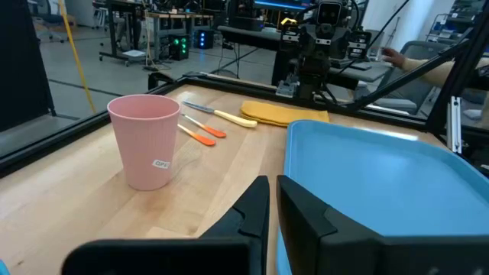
If the image were wrongly displayed as its mirror image, which way would one look from the pink cup at x=147, y=127 to find the knife at x=247, y=123, left or right?
left
Which side of the knife at x=247, y=123, left or right, should a spoon go if it must sit between the knife at x=247, y=123 and the pink cup at x=147, y=127 in the picture?
left
Would the pink cup at x=147, y=127 take up less of the picture if it were relocated to the knife at x=247, y=123's position?
yes
